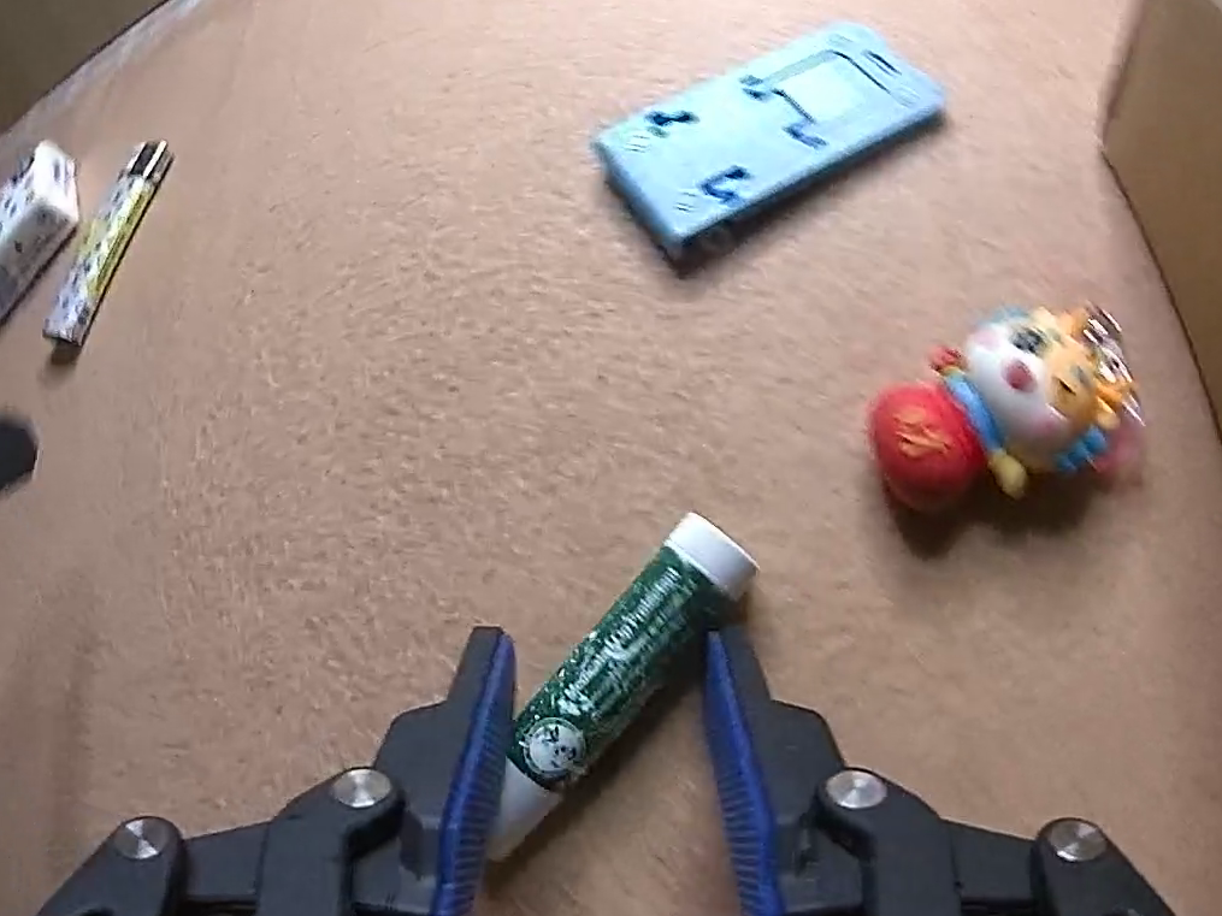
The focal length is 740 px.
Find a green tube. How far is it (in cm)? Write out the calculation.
Position in the image: (698, 575)
Opposite edges: (566, 659), (634, 716)
Apparent size = √((634 - 566)² + (716 - 659)²) = 89 px
Actual size ≈ 1.5 cm
Depth = focal length × actual size / apparent size = 740 × 1.5 / 89 = 12.5 cm
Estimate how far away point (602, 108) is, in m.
0.174
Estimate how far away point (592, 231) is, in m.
0.163
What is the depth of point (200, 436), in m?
0.180
